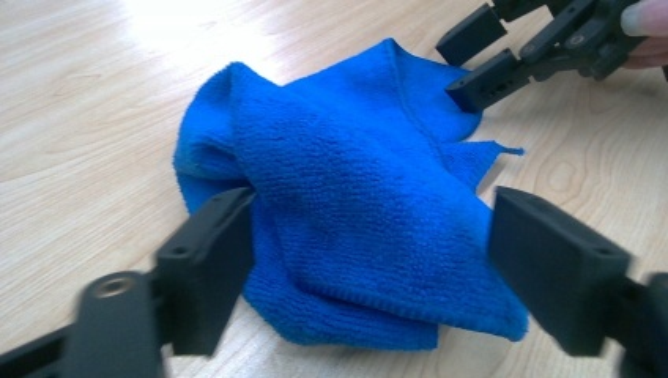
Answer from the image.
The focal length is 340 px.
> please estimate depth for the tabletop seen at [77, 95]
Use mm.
approx. 229 millimeters
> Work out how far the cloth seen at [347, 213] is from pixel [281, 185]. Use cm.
approx. 2.2 centimeters
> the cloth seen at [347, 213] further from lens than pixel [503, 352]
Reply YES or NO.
NO
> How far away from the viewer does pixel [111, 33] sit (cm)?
approx. 27.5 centimeters
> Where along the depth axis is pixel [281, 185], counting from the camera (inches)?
approx. 4.2 inches
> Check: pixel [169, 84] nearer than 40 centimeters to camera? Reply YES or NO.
YES
